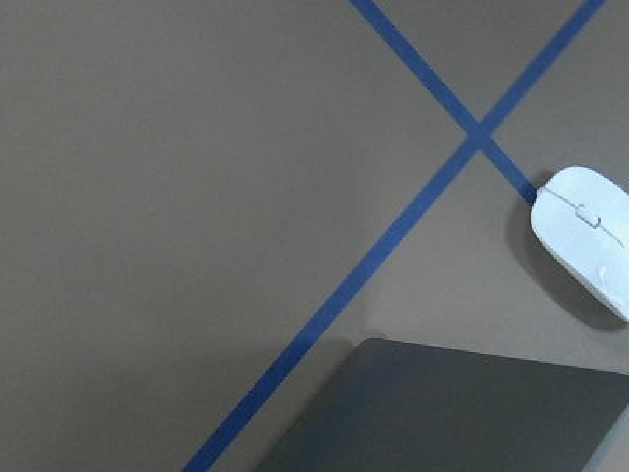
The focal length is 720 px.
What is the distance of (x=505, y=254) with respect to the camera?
1.311ft

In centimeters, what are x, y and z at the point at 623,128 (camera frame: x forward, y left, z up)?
(42.9, -18.8, 6.6)

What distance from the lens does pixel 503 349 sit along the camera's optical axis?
395 mm

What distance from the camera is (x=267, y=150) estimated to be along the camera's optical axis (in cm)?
36.4

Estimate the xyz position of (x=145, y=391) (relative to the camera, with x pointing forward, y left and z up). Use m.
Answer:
(0.338, 0.077, -0.072)

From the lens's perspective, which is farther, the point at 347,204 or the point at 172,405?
the point at 347,204

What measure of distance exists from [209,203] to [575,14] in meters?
0.246

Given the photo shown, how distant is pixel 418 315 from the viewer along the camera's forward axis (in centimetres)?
38.2

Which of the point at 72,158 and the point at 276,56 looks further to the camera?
the point at 276,56

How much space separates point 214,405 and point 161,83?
0.505ft

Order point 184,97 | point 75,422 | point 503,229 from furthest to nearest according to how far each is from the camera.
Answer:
1. point 503,229
2. point 184,97
3. point 75,422

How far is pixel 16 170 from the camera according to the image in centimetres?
32.9

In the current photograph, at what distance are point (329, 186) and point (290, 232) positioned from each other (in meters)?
0.032

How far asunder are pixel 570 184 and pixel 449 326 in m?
0.106

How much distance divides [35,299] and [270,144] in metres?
0.130

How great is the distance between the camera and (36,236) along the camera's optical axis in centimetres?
32.9

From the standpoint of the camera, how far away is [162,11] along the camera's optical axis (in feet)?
1.158

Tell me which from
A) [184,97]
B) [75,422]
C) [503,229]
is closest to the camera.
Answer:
[75,422]

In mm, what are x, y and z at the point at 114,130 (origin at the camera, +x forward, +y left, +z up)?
(343, 91, 48)

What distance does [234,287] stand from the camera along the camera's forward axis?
354mm

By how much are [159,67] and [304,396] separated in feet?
0.566

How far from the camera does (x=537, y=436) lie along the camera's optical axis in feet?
0.676

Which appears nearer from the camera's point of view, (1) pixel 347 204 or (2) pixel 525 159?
(1) pixel 347 204
